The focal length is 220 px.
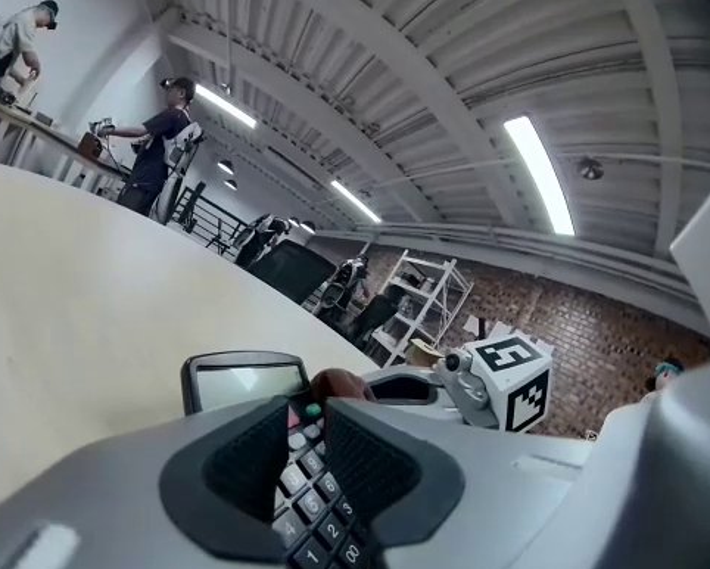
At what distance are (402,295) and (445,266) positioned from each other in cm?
83.0

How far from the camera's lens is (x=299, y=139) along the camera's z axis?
12.737 feet

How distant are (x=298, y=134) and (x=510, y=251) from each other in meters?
4.106

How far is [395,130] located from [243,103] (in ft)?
9.990

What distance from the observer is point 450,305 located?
10.484ft

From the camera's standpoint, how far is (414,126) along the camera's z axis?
2.448 meters

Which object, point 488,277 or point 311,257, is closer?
point 311,257

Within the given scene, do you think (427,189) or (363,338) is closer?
(363,338)

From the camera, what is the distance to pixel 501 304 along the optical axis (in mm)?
2713

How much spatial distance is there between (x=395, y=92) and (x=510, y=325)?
294.6 centimetres

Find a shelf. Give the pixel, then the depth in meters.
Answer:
(427, 302), 2.767 meters

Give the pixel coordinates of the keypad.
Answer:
[321, 506]

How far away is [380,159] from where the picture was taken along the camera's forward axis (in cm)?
323.8

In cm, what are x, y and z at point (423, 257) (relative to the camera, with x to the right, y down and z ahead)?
(127.2, -50.2, 413.7)

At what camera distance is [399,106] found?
2.263 metres

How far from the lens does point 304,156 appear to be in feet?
14.183

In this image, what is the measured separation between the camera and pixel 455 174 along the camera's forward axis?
9.407ft

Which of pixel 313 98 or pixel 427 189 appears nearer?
pixel 313 98

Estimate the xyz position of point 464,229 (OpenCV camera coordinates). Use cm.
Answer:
(160.9, -79.3, 315.1)
